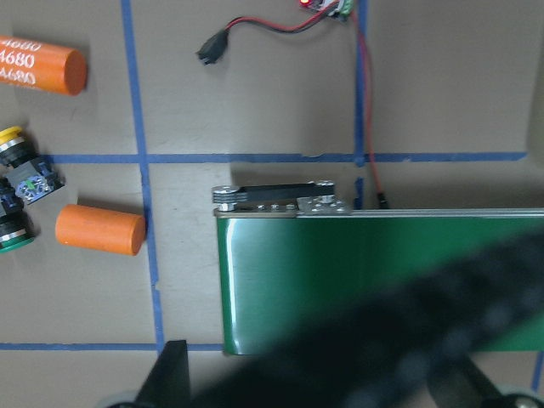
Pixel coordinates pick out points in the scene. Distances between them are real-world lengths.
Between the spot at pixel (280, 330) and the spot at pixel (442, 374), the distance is 29.0 centimetres.
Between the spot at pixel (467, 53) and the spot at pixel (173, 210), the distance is 36.0 centimetres.
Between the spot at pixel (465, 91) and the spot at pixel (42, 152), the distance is 46.7 centimetres.
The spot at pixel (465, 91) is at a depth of 41.9 centimetres.
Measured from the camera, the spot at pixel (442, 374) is 13.3 centimetres away.
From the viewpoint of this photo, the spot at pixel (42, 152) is 43.8 centimetres away.
